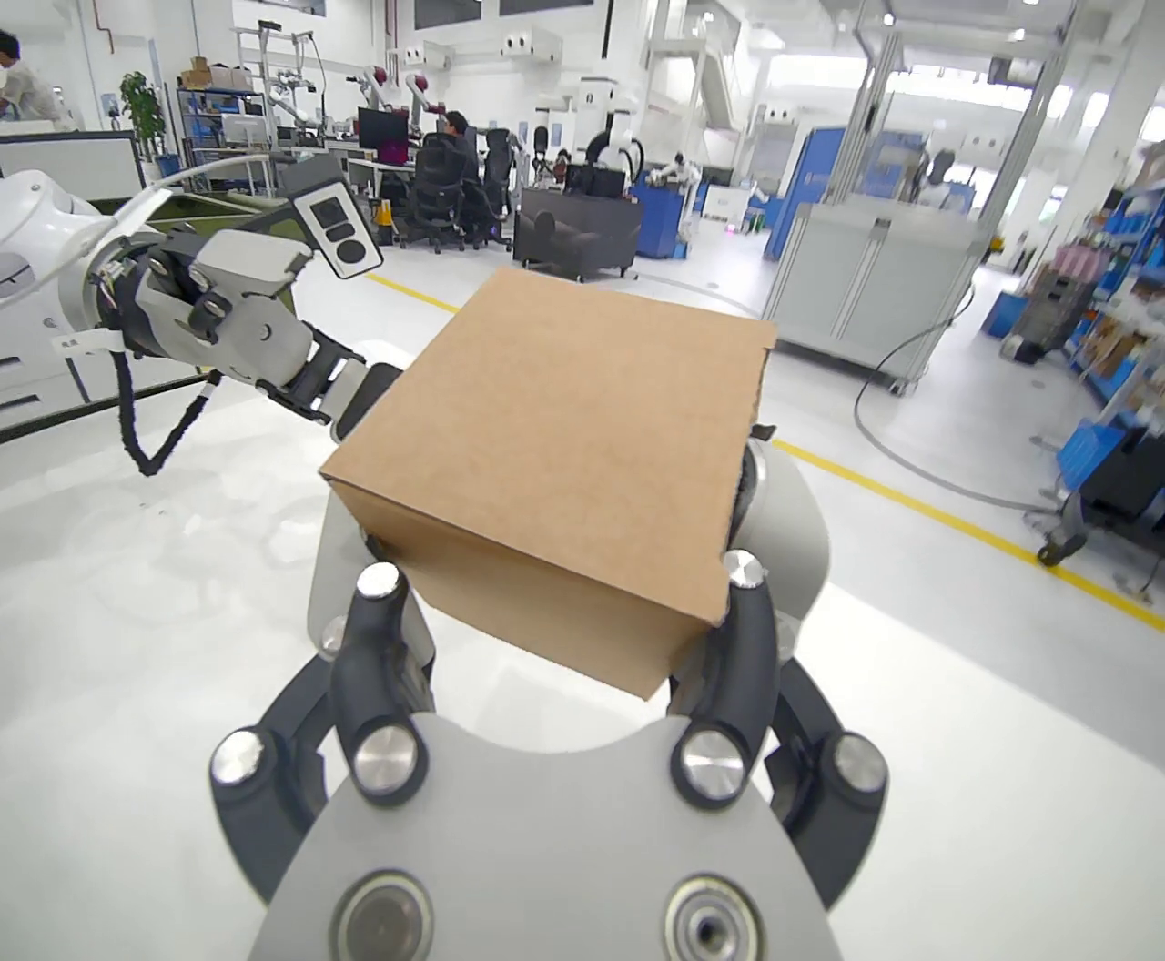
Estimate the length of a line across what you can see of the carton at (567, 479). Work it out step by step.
True size ~ 7.5 cm
Opposite edges: (352, 434), (731, 515)
Apparent size = sqrt((731 - 352)**2 + (515 - 434)**2) = 388 px
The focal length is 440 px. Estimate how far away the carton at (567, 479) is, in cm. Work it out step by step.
Distance from the camera = focal length * true size / apparent size = 440 * 7.5 / 388 = 8.5 cm
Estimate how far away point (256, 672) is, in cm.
26.1
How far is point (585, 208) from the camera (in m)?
3.728
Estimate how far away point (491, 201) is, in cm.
447.4
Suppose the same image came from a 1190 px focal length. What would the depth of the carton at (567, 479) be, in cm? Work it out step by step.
Distance from the camera = focal length * true size / apparent size = 1190 * 7.5 / 388 = 23.0 cm
